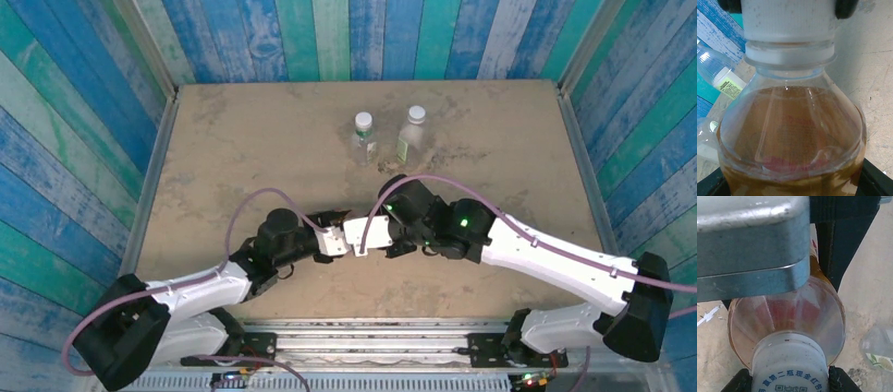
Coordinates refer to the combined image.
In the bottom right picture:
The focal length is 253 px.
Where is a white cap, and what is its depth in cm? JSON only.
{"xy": [788, 387], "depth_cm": 8.9}
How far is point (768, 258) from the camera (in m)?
0.053
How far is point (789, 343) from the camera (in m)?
0.094
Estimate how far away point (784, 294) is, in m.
0.113
